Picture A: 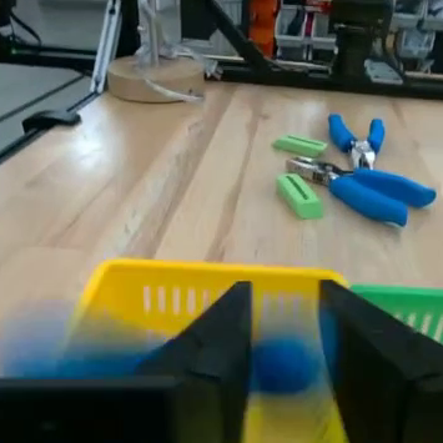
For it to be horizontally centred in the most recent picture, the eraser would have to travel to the left.
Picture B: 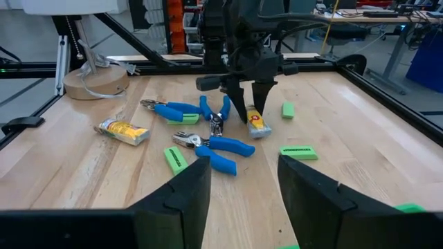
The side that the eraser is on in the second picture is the right.
